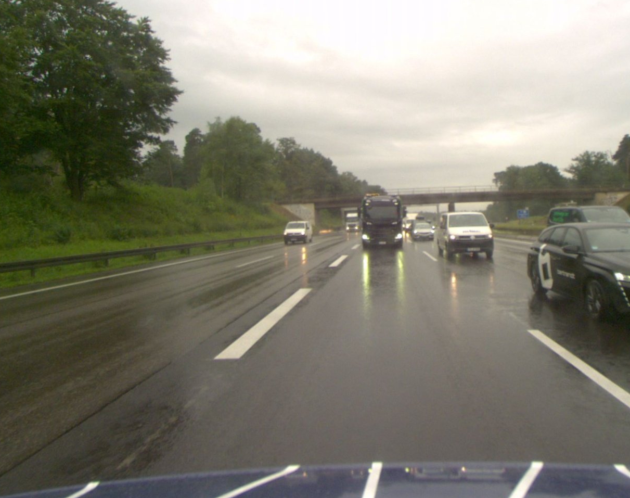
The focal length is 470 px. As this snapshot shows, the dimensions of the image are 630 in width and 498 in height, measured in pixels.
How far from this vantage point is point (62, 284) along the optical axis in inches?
666

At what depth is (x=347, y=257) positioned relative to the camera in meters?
22.8

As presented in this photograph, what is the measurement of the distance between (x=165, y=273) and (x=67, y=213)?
41.5 feet

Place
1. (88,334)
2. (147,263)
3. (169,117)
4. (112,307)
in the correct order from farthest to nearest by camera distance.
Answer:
(169,117)
(147,263)
(112,307)
(88,334)

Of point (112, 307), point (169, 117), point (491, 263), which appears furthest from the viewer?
point (169, 117)

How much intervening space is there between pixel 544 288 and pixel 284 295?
228 inches

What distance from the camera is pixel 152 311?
33.8 feet

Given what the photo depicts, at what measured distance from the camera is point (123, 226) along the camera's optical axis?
28.0 m

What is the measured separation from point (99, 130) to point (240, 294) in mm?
26019

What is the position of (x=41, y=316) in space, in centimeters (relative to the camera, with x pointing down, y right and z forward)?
(133, -540, 1056)

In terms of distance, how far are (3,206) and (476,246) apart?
2193 cm

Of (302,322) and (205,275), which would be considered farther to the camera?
(205,275)

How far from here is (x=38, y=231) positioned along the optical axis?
72.2ft

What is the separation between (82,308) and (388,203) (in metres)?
20.1

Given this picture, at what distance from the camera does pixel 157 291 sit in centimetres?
1340

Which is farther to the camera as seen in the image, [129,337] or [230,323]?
[230,323]

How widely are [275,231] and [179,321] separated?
155 feet

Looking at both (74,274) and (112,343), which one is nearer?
(112,343)

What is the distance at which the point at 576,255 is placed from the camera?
7.21 metres

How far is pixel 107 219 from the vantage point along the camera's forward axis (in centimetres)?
3022

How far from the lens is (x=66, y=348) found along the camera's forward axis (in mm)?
7488

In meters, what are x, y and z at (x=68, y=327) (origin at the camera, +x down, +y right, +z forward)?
(1.34, -4.21, 9.08)

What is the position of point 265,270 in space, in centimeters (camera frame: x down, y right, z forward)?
(77, -167, 1801)
